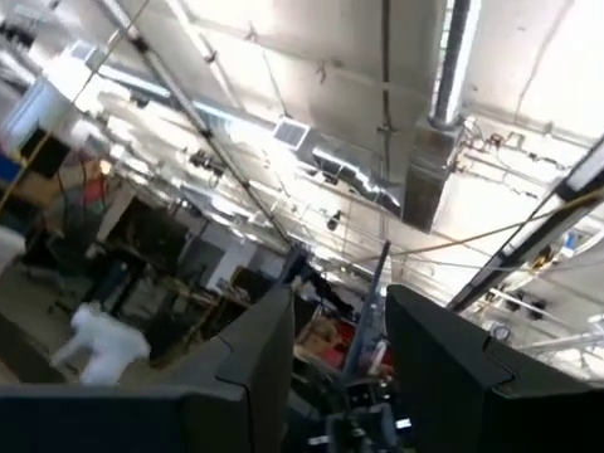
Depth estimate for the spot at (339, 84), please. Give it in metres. 2.768
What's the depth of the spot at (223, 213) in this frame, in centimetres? 520.5
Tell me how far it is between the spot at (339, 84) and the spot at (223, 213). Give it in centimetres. 285.1
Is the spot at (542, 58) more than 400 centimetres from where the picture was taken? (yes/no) no
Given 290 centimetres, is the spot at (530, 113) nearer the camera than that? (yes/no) yes
